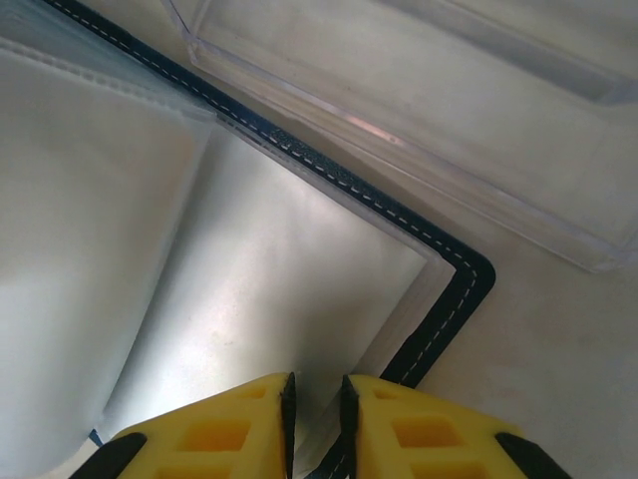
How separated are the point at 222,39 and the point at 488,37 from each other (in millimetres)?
59

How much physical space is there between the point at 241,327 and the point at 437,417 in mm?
50

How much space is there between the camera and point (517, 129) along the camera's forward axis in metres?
0.080

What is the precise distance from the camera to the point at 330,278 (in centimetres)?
9.0

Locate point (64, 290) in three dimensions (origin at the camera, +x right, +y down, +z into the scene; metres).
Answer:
(-0.053, 0.010, 0.080)

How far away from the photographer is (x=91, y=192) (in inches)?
3.00

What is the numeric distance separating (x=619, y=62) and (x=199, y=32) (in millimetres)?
90

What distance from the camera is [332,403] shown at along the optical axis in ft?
0.313

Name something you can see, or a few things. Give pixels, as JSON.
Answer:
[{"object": "clear sleeve page", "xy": [250, 299]}]

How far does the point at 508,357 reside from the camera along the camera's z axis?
0.087 metres

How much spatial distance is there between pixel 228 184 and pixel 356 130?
3.2 cm

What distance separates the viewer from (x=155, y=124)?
8.1 cm

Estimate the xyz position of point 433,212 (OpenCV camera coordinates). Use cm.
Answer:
(2.5, -0.7, 8.7)

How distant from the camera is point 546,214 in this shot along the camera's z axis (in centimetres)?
8.1

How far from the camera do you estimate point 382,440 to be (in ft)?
0.204

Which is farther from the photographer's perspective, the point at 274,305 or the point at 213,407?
the point at 274,305

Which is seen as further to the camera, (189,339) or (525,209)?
(189,339)
